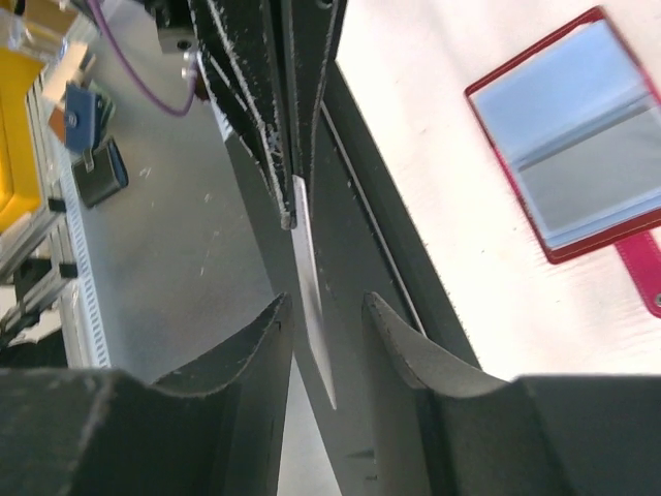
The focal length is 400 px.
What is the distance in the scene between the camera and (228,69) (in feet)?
0.524

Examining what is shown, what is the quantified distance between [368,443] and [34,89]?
3.085 feet

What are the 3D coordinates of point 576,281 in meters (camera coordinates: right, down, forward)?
(0.172, 0.020, 0.280)

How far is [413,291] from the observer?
34.7 centimetres

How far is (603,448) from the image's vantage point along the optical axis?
0.031m

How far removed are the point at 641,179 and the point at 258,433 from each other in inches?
11.13

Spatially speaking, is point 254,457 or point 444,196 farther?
point 444,196

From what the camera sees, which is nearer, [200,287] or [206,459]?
[206,459]

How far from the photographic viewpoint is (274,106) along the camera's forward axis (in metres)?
0.134

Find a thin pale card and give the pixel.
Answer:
(311, 295)

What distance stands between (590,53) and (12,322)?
0.952 m

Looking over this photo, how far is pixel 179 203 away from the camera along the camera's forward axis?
0.519 meters

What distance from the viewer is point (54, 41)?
0.690 m

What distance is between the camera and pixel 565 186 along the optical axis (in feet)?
0.912

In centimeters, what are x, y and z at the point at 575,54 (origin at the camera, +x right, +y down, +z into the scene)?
(17.5, -14.2, 28.5)

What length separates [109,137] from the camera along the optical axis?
59.4cm

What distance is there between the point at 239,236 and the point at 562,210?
32.0 centimetres
